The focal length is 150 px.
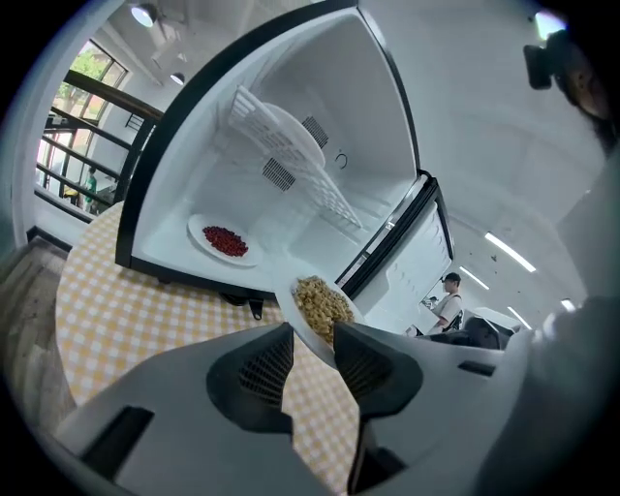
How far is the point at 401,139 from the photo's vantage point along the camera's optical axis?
235 millimetres

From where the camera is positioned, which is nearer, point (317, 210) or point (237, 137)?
point (237, 137)

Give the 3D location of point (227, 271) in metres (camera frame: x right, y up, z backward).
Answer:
(-0.133, -0.036, -0.212)

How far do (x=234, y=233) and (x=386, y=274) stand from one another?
0.36m

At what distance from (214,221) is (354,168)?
423mm

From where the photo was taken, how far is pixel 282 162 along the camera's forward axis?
0.996 ft

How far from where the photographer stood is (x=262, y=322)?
25.1 centimetres

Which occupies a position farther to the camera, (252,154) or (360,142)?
(360,142)

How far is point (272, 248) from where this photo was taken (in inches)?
17.55

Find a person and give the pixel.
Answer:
(448,301)

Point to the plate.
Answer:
(297, 301)

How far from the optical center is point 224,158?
0.26m

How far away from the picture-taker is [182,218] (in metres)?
0.20

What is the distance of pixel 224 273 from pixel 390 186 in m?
0.42

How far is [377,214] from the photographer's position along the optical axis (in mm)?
346

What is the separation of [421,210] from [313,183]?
267 mm

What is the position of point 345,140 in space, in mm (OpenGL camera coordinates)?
(97, 311, -358)

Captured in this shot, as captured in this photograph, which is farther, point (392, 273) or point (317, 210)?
point (317, 210)

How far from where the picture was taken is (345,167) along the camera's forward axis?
42.6 centimetres
